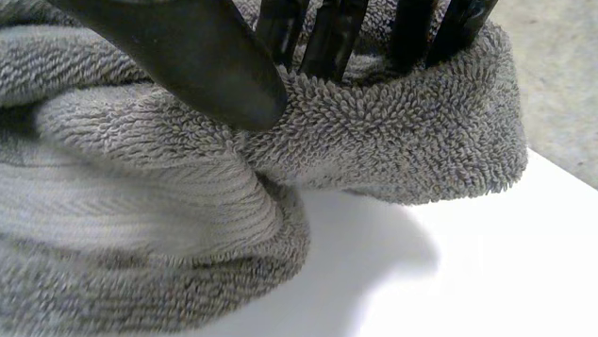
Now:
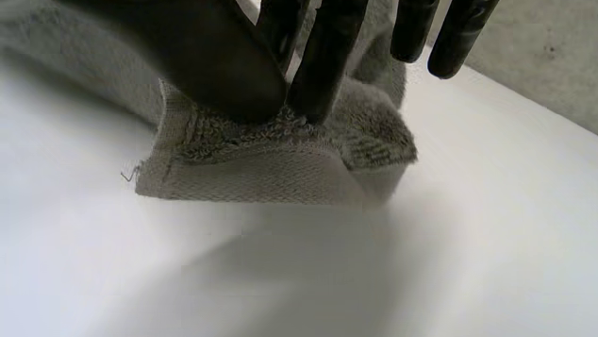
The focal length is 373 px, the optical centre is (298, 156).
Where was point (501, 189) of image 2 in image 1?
[434, 218]
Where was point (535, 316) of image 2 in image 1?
out of view
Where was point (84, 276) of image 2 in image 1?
out of view
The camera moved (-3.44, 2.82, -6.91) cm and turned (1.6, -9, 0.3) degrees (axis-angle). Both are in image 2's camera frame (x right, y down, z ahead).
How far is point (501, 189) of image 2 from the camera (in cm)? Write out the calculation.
In image 1: (434, 218)
Lens distortion: small
With the camera's turn undone = (434, 218) rotated by (-1.6, 9, -0.3) degrees = (506, 233)
Shift in y = 233 - 189 = 44 px
Pixels from centre = 233 - 156 = 77 px
Depth = (focal length * move down - pixels from centre * move ahead) / shift = (373 * 2.82 - 77 * (-6.91)) / 44 = (1051.86 - (-532.07)) / 44 = 1583.93 / 44 = 36.0 cm
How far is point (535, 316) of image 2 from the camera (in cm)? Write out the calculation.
In image 1: out of view, so can't triangulate
Depth by eye ≈ 26.3 cm
